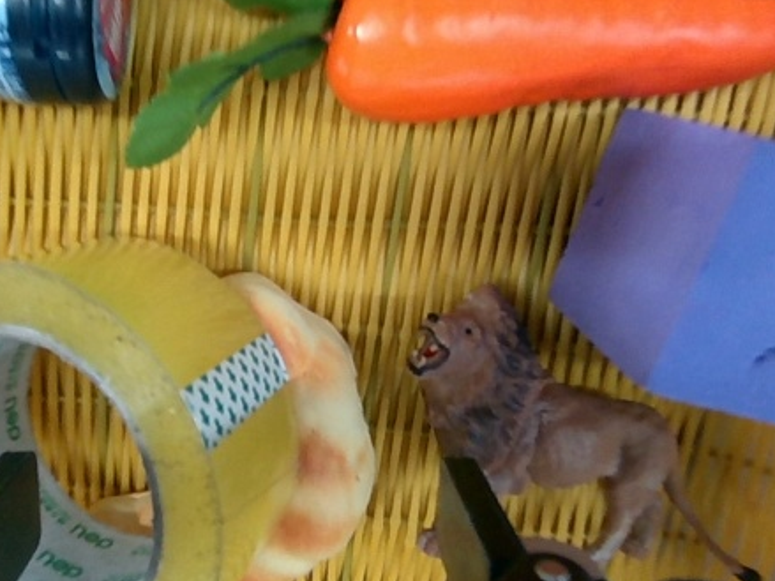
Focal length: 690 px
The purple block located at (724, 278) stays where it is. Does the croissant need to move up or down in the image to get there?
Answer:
up
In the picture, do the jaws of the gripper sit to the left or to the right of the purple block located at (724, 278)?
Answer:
left
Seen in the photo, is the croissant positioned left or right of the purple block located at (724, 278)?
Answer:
left
